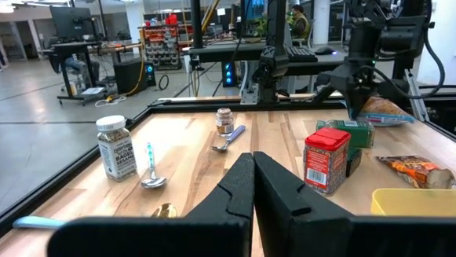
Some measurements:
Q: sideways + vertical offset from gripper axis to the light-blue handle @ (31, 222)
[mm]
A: 280 mm to the left and 196 mm down
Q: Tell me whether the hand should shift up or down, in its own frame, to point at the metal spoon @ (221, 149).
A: down
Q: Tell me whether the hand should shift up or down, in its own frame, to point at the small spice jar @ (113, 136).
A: down
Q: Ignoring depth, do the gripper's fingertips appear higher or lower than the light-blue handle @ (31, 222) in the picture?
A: higher
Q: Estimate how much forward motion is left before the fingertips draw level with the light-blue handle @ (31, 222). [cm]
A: approx. 17.7 cm
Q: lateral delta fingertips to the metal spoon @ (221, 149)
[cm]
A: 2.5 cm to the left
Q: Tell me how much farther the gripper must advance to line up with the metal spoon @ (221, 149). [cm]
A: approx. 37.1 cm
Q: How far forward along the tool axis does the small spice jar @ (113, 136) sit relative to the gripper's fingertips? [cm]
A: approx. 29.1 cm
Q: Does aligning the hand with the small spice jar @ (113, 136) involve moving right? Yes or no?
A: no
